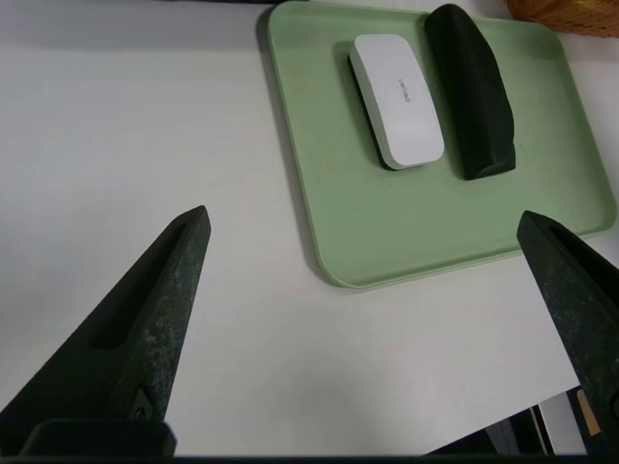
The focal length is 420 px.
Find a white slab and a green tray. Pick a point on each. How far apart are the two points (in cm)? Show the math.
White slab: pixel (398, 100), depth ~ 36.6 cm
Green tray: pixel (434, 225), depth ~ 38.9 cm
Difference across the image ~ 11.6 cm
Depth difference = 38.9 - 36.6 = 2.3 cm
Total distance = sqrt(difference across the image**2 + depth difference**2) = sqrt(11.6**2 + 2.3**2) = 11.8 cm
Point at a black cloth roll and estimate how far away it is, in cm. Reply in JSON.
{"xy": [472, 91], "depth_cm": 40.1}
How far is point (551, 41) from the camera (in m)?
0.517
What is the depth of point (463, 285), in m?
0.389
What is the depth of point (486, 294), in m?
0.396
